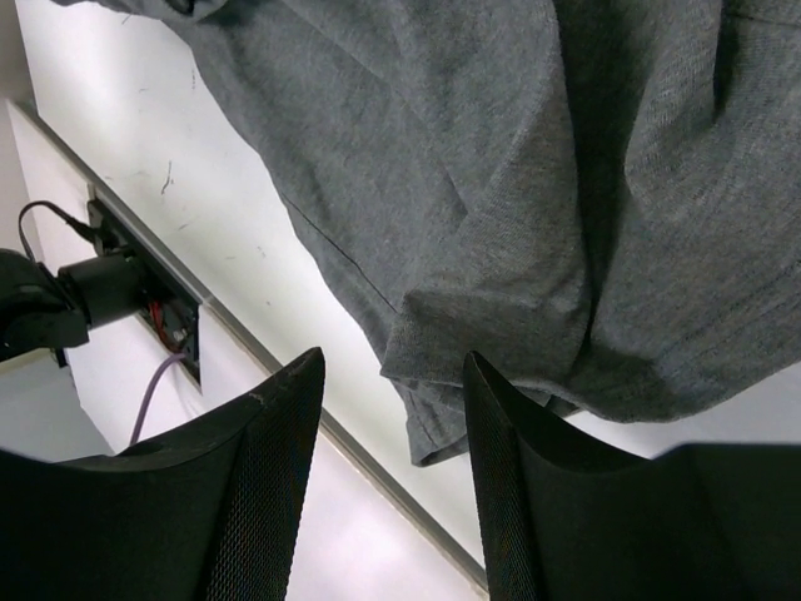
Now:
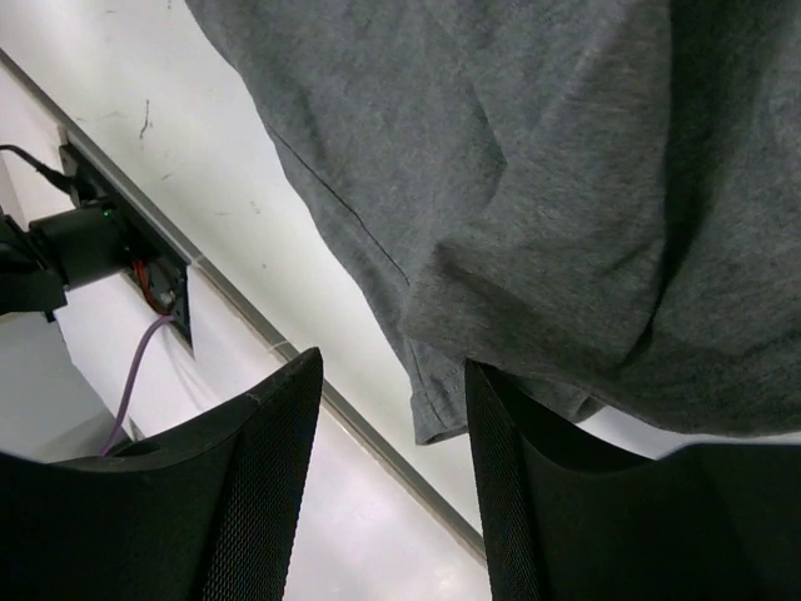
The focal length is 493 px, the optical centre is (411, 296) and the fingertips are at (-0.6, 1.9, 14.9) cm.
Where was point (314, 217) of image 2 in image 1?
[320, 268]
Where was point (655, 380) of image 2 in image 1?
[597, 385]
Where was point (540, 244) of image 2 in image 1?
[493, 281]
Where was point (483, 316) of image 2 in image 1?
[455, 349]
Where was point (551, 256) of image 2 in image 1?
[500, 293]
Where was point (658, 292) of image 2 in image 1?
[590, 311]
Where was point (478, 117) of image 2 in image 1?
[448, 181]
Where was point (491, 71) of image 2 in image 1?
[453, 148]
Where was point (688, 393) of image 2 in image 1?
[624, 393]
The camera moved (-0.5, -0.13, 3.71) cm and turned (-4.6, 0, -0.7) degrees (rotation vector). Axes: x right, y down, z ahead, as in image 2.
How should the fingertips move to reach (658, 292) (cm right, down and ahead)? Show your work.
In image 1: (590, 311)
Lens distortion: small
Without the rotation = (590, 311) rotated by (4.6, 0, 0.7) degrees = (590, 274)
Parallax in x = 590 - 658 = -68 px
Pixels from centre = 590 - 411 = 179 px
Depth = (focal length * move right - pixels from centre * move ahead) / parallax = (493 * (-0.5) - 179 * 3.71) / (-68) = (-246.5 - 664.09) / (-68) = -910.59 / (-68) = 13.4 cm
Right of the camera = (x - centre x) * depth / focal length = (658 - 411) * 13.4 / 493 = 6.7 cm
Down from the camera = (y - centre y) * depth / focal length = (292 - 296) * 13.4 / 493 = -0.1 cm
From the fingertips = (right, down, depth) - fingertips = (6.7, -0.1, 13.4) - (-0.6, 1.9, 14.9) = (7.3, -2.0, -1.5) cm
Between the fingers? no
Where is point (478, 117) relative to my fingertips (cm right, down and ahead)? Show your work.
In image 1: (448, 181)
Lens distortion: too large to triangulate
Depth ~ 15.6 cm
Right of the camera = (x - centre x) * depth / focal length = (478 - 411) * 15.6 / 493 = 2.1 cm
Down from the camera = (y - centre y) * depth / focal length = (117 - 296) * 15.6 / 493 = -5.7 cm
From the fingertips = (right, down, depth) - fingertips = (2.1, -5.7, 15.6) - (-0.6, 1.9, 14.9) = (2.7, -7.6, 0.7) cm
Between the fingers? no
